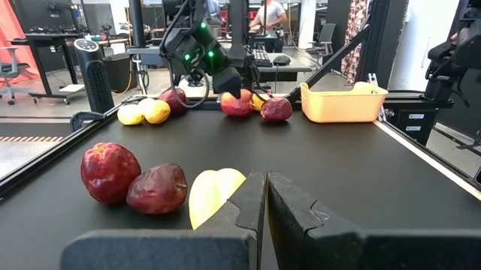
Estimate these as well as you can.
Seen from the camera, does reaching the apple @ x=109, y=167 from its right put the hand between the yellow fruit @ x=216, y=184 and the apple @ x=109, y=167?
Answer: yes
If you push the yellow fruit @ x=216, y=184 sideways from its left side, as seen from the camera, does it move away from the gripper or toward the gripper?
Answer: toward the gripper
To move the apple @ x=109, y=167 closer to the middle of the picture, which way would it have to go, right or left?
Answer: right
